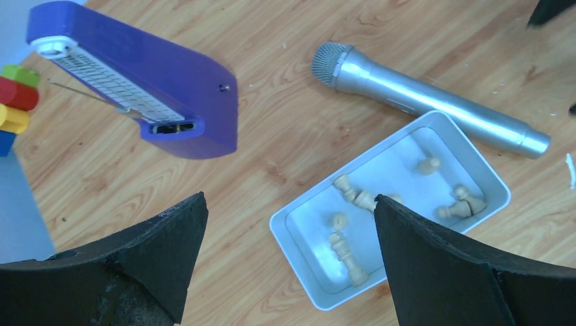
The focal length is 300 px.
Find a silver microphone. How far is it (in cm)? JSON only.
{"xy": [344, 69], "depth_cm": 29.5}
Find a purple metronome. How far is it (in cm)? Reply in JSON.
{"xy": [159, 79], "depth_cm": 25.1}
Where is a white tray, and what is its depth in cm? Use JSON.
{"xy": [380, 171], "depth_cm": 31.2}
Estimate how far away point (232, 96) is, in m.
0.36
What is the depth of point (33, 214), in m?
0.46
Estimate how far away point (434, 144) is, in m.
0.29
